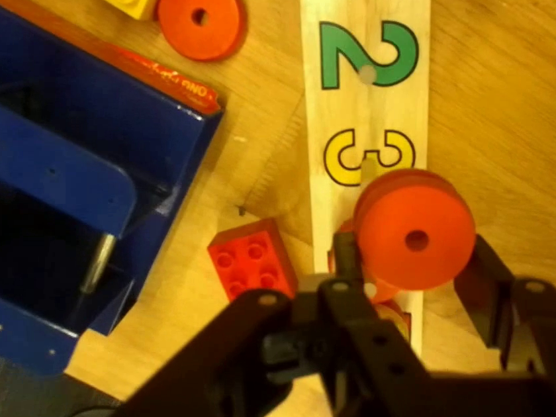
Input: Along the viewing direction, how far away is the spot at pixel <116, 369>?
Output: Roughly 29.4 centimeters.
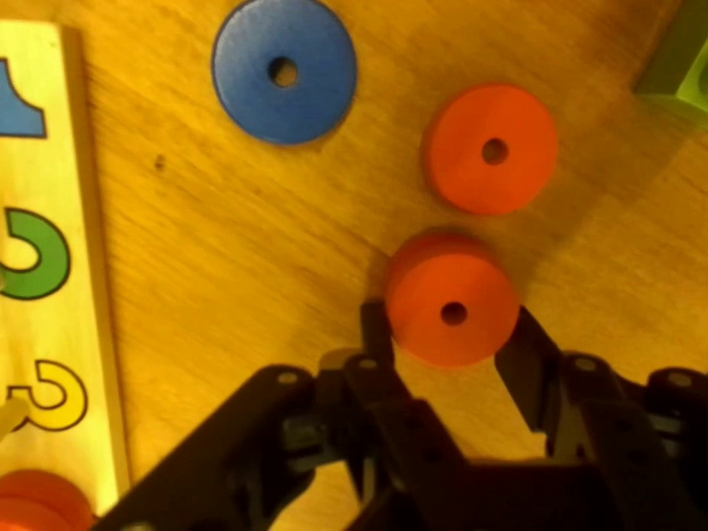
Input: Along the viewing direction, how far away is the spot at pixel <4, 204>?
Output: Roughly 14.5 centimeters.
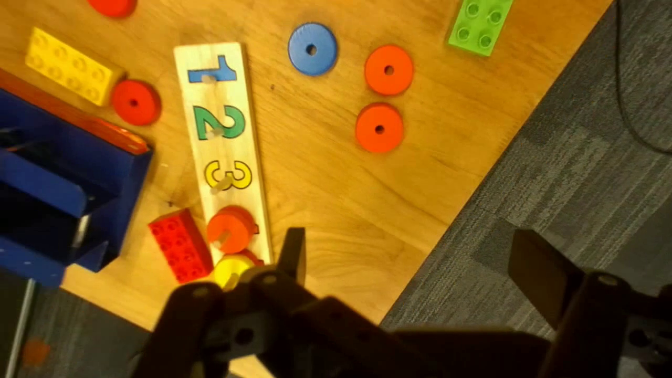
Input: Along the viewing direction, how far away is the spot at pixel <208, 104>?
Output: Roughly 31.0 centimeters.
